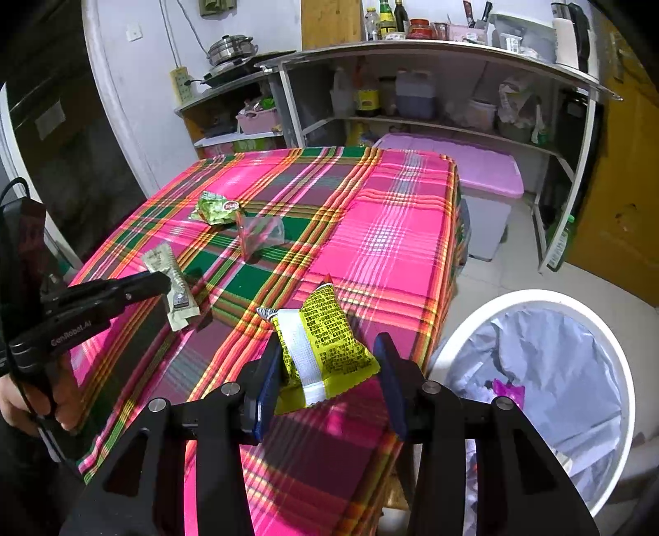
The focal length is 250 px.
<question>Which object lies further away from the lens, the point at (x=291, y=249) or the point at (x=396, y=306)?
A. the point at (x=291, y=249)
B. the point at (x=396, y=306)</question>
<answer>A</answer>
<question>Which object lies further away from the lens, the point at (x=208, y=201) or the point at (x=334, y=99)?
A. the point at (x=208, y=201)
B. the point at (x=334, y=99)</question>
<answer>B</answer>
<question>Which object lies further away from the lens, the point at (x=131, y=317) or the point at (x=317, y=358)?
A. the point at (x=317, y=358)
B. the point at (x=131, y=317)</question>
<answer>B</answer>
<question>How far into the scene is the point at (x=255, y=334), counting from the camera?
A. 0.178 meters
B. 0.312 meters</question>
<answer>A</answer>
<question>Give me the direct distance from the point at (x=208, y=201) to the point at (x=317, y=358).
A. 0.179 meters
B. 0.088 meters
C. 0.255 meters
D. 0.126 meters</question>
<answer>C</answer>
